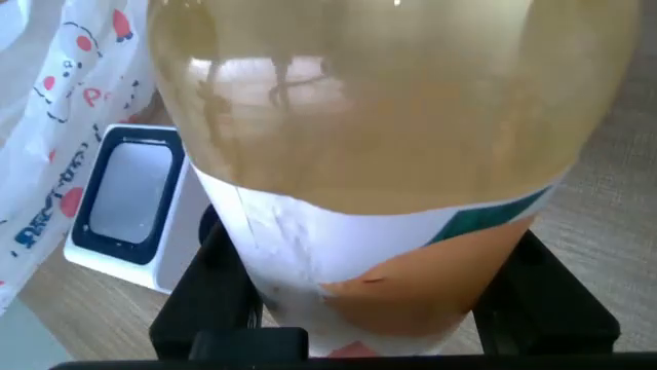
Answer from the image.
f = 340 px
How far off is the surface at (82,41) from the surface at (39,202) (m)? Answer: The distance is about 0.131 meters.
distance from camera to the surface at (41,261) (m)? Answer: 0.291 meters or so.
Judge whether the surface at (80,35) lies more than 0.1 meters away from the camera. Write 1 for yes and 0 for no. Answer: 1
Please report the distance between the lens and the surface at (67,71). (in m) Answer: It's roughly 0.251 meters from the lens.
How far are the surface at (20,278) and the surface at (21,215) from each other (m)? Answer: About 0.066 meters.
